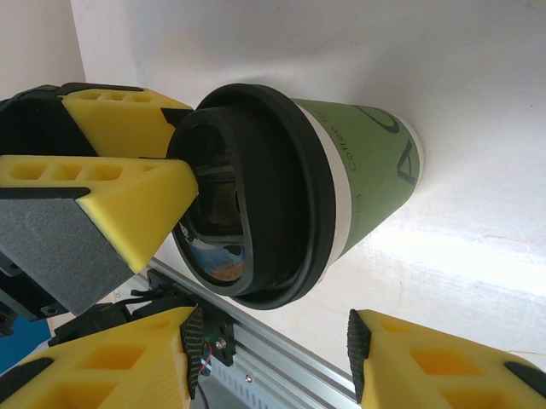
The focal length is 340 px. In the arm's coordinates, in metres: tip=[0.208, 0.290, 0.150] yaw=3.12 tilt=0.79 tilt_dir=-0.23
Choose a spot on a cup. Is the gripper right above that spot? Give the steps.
Cup: at (375, 162)
Going straight down, the gripper lands at: (447, 210)
Offset right in the picture ≈ -0.010 m
Offset up in the picture ≈ 0.036 m
Picture right, in the arm's axes = (cos(yaw), sin(yaw)) = (cos(3.12), sin(3.12)) = (-1.000, 0.022)
Picture up, in the arm's axes = (-sin(yaw), cos(yaw)) = (-0.022, -1.000)
Move = offset right × picture right + offset up × picture up = -0.010 × (-1.000, 0.022) + 0.036 × (-0.022, -1.000) = (0.009, -0.036) m
Target = tip + move = (0.208, 0.290) + (0.009, -0.036) = (0.217, 0.254) m
Distance to move = √(0.009² + (-0.036)²) = 0.037 m
Lined up (within 0.02 m)? 0.037 ≥ 0.02, so no
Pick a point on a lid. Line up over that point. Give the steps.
Lid: at (281, 179)
Going straight down, the gripper lands at: (447, 210)
Offset right in the picture ≈ -0.013 m
Offset up in the picture ≈ 0.037 m
Picture right, in the arm's axes = (cos(yaw), sin(yaw)) = (cos(3.12), sin(3.12)) = (-1.000, 0.022)
Picture up, in the arm's axes = (-sin(yaw), cos(yaw)) = (-0.022, -1.000)
Move = offset right × picture right + offset up × picture up = -0.013 × (-1.000, 0.022) + 0.037 × (-0.022, -1.000) = (0.012, -0.037) m
Target = tip + move = (0.208, 0.290) + (0.012, -0.037) = (0.220, 0.253) m
Distance to move = √(0.012² + (-0.037)²) = 0.039 m
Lined up before the move (within 0.02 m)? 0.039 ≥ 0.02, so no
